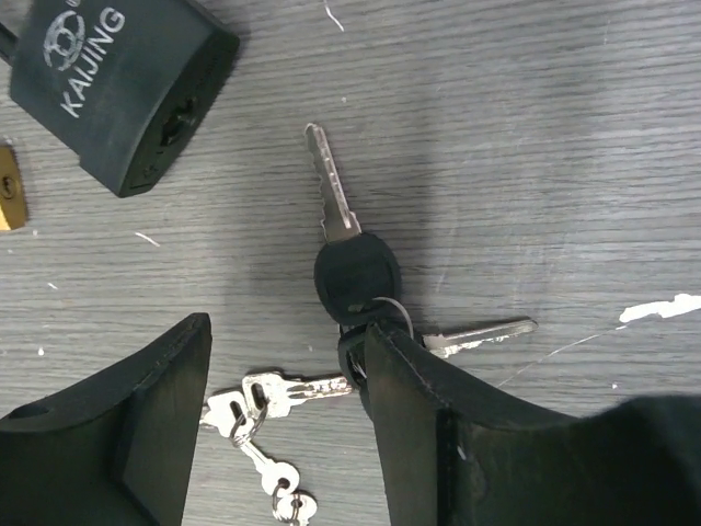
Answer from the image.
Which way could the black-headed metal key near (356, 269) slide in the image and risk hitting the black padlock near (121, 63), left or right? left
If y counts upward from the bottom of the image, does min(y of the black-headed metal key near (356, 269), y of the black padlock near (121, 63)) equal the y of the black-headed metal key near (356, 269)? yes
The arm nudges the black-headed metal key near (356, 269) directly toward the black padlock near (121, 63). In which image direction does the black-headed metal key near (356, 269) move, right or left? left
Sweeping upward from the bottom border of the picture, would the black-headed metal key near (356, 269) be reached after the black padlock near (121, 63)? no
